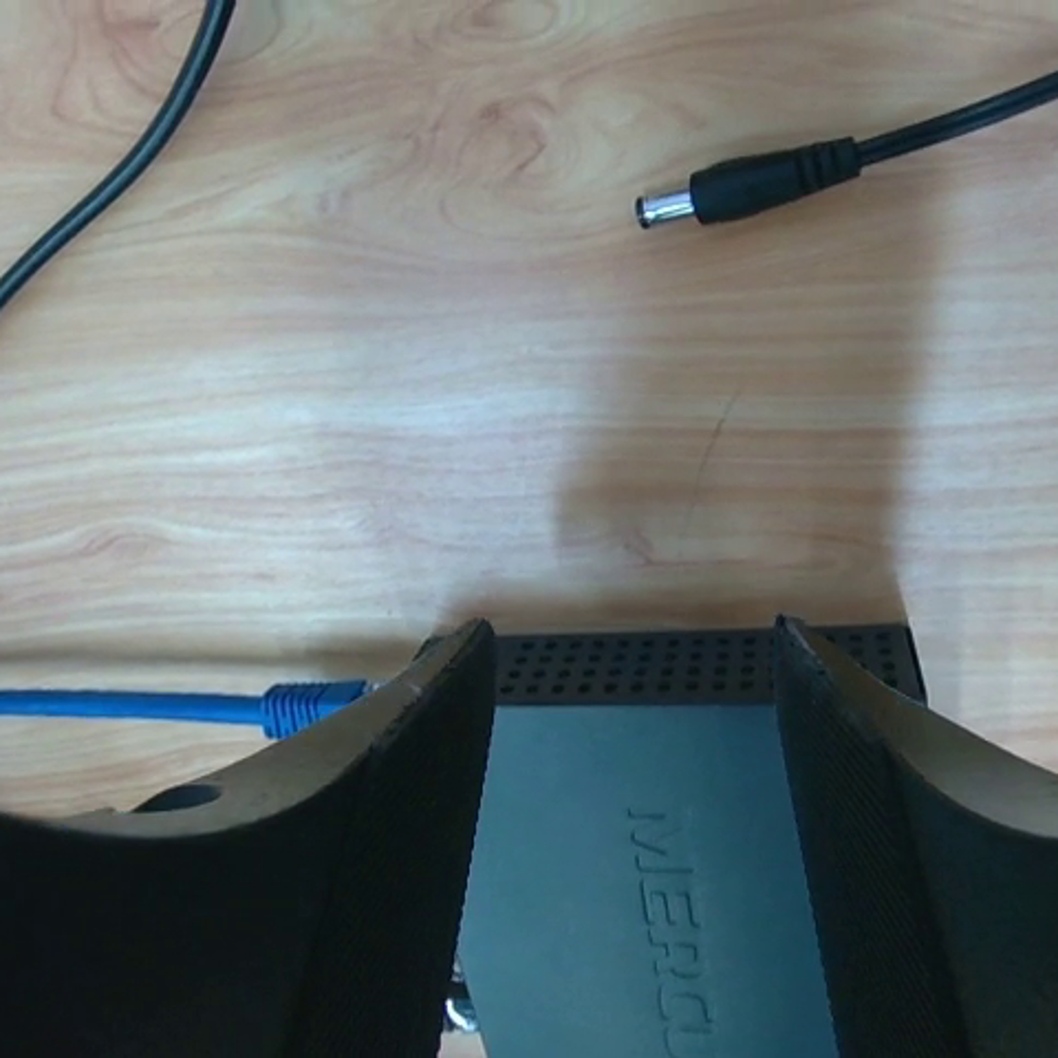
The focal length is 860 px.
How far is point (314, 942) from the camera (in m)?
0.068
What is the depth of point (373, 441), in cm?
16.4
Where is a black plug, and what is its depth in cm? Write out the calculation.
Location: (735, 188)
Opposite edges: (640, 220), (856, 149)
Apparent size = √((856 - 640)² + (220 - 149)²) = 227 px
Physical size ≈ 3.5 cm
Depth = focal length · physical size / apparent size = 860 · 3.5 / 227 = 13.3 cm
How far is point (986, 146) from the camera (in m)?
0.128
